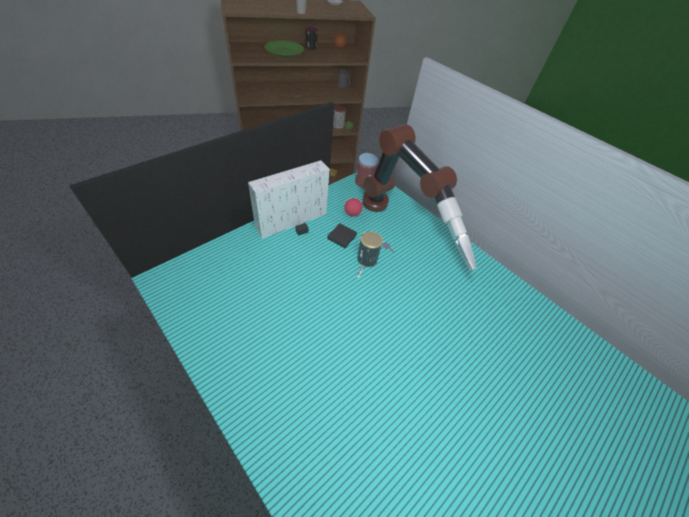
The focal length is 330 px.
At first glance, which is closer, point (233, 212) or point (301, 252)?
point (301, 252)

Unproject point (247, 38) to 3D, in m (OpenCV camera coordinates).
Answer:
(-0.606, -1.375, 2.080)

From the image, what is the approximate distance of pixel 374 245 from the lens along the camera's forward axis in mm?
1081

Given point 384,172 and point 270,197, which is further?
point 384,172

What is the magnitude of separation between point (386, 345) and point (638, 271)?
0.891 m

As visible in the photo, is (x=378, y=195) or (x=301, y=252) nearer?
(x=301, y=252)

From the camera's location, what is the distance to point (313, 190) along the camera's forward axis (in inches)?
46.35

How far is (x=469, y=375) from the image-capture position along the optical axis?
3.113 ft

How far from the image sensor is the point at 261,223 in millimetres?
1143

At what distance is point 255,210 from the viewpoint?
3.687 feet

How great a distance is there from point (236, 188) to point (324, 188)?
47.7cm

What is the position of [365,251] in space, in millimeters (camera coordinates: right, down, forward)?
(70, -24, 1098)

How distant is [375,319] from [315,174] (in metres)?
0.520

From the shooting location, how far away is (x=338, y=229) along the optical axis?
123.4cm

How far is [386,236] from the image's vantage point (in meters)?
1.264

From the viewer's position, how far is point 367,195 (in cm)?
135.2

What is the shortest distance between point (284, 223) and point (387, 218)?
410 millimetres
